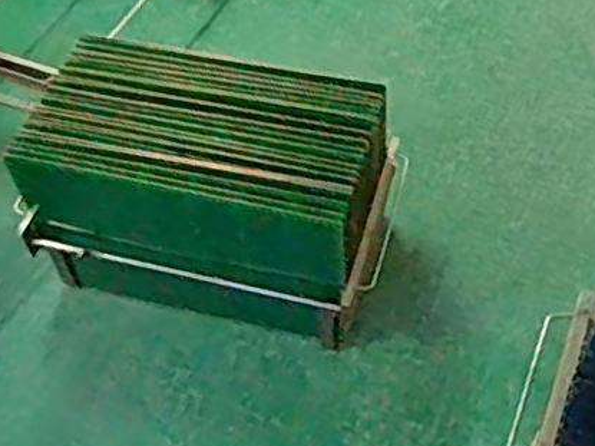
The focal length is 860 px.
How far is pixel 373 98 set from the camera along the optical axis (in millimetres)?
1604

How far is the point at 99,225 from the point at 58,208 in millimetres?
96

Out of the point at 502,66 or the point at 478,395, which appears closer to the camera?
the point at 478,395

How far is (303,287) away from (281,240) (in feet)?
0.326

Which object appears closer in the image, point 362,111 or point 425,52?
point 362,111

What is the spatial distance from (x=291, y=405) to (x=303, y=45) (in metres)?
1.095

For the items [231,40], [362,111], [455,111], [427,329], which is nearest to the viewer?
[362,111]

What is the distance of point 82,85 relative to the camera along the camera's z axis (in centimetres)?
169.0

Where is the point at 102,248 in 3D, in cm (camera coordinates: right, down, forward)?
(-40.4, 5.3, 178.2)

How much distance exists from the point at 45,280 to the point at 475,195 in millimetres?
1003

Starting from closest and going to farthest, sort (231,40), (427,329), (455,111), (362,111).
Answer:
1. (362,111)
2. (427,329)
3. (455,111)
4. (231,40)

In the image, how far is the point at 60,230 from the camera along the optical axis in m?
1.786

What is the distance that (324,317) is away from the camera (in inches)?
69.96

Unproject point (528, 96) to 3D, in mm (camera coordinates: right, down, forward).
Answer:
(604, -330, 2241)

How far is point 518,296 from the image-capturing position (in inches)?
71.91

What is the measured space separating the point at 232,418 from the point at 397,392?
332mm

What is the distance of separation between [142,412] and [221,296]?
11.50 inches

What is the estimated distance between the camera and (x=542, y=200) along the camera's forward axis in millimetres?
1994

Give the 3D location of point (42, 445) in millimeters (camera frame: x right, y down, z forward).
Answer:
(-515, 448, 1743)

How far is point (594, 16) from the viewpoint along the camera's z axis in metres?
2.468

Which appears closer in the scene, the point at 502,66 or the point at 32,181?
the point at 32,181

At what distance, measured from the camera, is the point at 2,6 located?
95.65 inches

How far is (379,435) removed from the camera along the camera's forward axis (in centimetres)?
166.1
